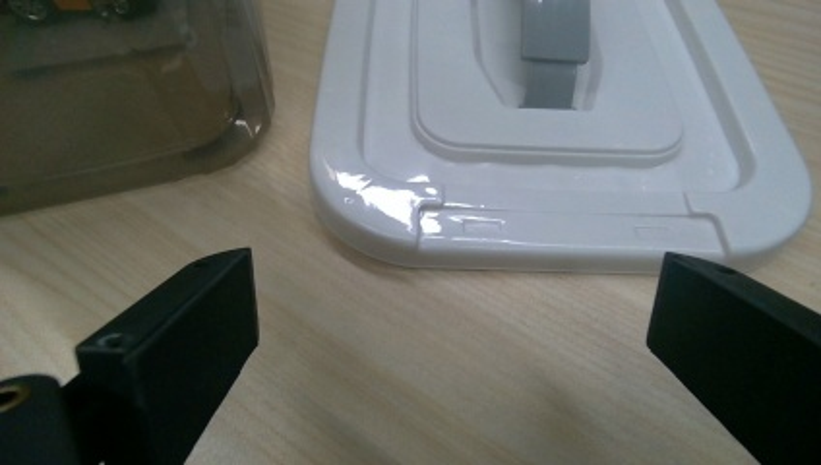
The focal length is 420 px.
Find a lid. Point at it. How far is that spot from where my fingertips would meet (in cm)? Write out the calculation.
Where the fingertips would meet: at (443, 256), depth ~ 11.2 cm
Lid: at (564, 146), depth ~ 14.4 cm
Forward = object depth - fingertip depth = 14.4 - 11.2 = 3.2 cm
Right of the fingertips ~ 4.4 cm
Down from the fingertips ~ -3.6 cm
Straight-line distance = sqrt(forward**2 + right**2 + down**2) = sqrt(3.2**2 + 4.4**2 + (-3.6)**2) = 6.5 cm
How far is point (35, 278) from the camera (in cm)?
12.9
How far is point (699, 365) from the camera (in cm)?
7.3
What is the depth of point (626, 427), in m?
0.110
